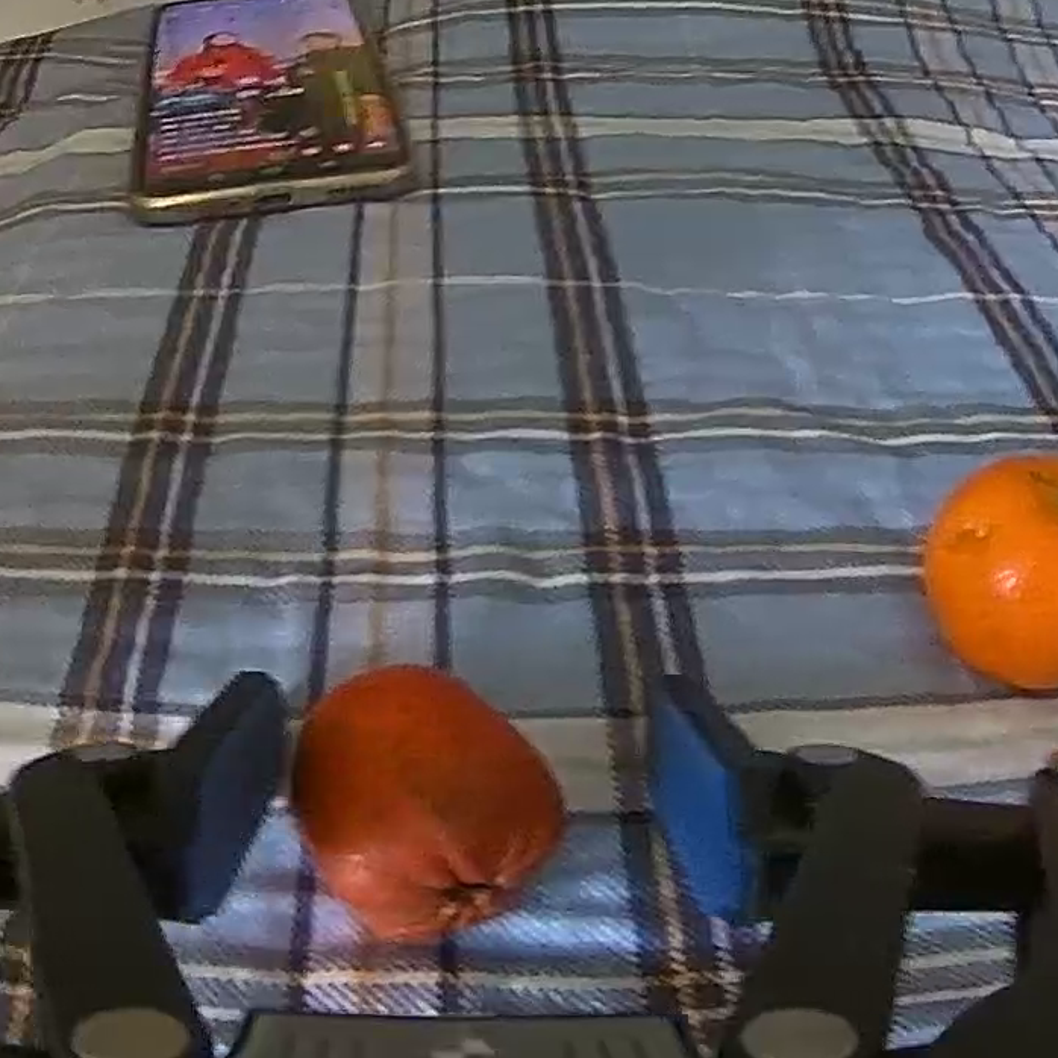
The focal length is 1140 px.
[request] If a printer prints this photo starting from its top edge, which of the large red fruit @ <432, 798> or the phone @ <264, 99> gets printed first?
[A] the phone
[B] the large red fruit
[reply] A
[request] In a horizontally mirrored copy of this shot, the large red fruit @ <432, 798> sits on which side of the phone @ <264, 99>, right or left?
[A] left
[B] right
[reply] A
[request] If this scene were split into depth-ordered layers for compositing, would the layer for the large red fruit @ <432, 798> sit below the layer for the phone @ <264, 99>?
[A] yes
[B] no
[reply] B
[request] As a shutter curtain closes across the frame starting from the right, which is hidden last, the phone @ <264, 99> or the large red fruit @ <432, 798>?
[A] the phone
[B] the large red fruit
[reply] A
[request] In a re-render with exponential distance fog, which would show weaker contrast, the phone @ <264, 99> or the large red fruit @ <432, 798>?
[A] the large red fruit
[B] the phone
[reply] B
